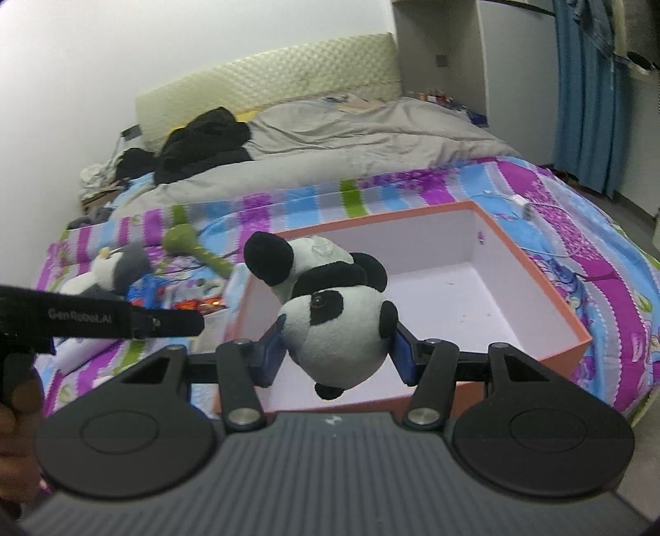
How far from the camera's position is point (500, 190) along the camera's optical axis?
2.199 feet

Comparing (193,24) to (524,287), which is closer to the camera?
(524,287)

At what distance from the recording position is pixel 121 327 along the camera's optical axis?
0.367 feet

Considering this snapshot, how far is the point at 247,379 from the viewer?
0.072 meters

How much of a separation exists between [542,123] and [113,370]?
2570mm

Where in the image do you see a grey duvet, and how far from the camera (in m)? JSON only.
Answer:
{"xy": [351, 136], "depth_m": 1.016}

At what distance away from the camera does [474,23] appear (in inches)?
52.49

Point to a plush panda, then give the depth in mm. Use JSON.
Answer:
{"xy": [330, 318], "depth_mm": 118}

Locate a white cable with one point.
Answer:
(524, 204)

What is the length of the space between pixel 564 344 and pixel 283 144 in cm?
107.5

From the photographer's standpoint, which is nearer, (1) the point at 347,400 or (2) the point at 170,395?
(2) the point at 170,395

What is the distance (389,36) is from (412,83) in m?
0.383

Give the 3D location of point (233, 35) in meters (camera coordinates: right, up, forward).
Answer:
(-0.689, 1.475, 1.579)

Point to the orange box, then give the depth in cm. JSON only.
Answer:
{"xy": [549, 285], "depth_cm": 26.0}

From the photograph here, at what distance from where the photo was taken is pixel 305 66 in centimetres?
170.6

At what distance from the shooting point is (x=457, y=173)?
72.3cm

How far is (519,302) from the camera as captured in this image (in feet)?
1.090

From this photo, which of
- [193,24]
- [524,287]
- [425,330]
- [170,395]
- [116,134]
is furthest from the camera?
[116,134]

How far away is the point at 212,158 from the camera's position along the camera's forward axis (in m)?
1.056

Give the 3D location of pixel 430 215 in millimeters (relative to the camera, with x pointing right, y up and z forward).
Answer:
(147, 60, 457)

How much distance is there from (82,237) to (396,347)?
1107 millimetres
